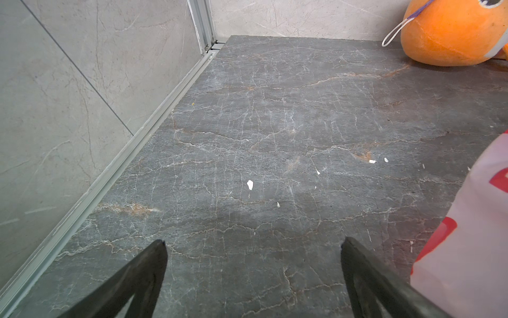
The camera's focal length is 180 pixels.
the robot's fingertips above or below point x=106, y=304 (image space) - Above.
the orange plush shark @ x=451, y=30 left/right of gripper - Right.
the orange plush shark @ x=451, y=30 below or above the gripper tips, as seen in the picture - Above.
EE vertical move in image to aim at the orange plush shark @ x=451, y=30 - Up.
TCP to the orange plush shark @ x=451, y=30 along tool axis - 196 millimeters.
